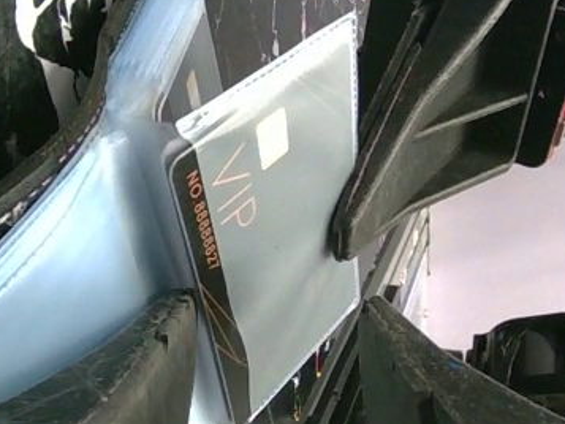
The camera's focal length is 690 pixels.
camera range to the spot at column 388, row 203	7.1 inches
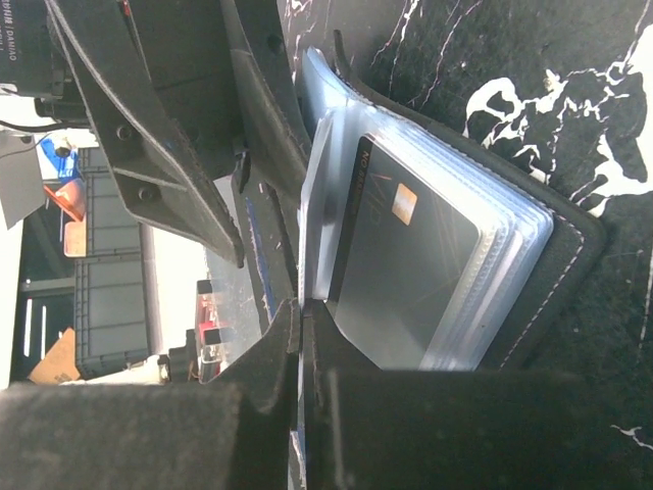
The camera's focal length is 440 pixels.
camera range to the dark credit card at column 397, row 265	5.9 inches
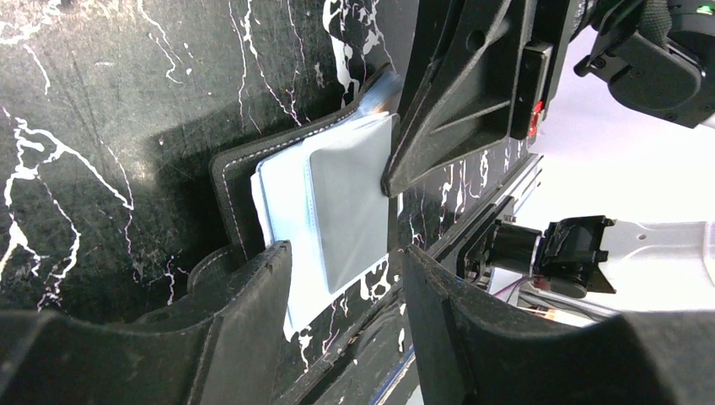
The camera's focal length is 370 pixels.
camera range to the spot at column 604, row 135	24.2 inches
